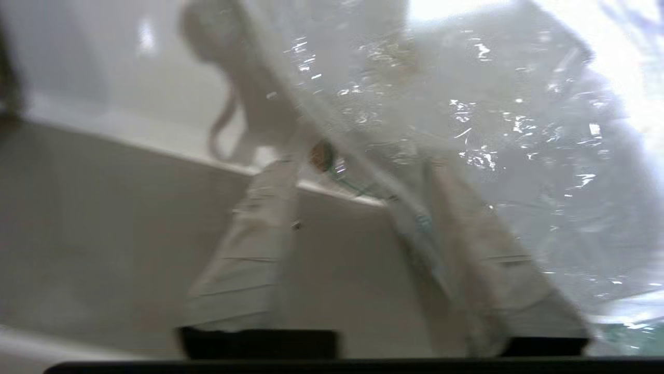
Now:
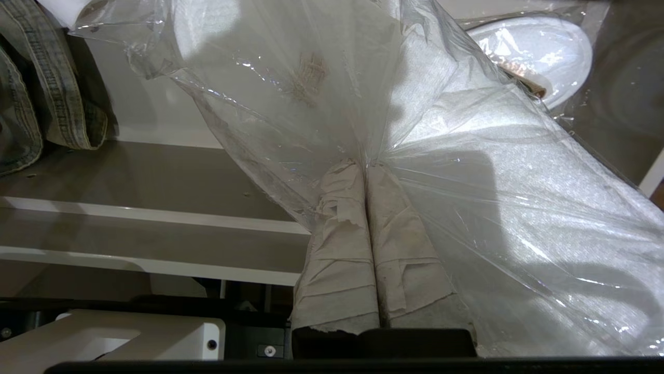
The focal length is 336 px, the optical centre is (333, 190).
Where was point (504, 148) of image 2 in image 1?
out of view
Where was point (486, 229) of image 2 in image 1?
out of view
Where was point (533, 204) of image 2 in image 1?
out of view
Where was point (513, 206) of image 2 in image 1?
out of view
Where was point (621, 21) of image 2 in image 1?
out of view
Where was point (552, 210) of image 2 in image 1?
out of view
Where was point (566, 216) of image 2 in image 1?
out of view
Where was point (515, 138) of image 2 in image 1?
out of view
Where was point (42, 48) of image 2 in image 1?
out of view
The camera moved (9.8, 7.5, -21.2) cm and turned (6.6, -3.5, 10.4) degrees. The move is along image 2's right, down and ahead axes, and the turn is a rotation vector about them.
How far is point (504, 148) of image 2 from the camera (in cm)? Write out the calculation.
In image 1: out of view, so can't triangulate
Estimated depth: about 13.8 cm
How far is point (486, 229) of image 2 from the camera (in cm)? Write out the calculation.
In image 1: out of view, so can't triangulate
Estimated depth: about 13.6 cm
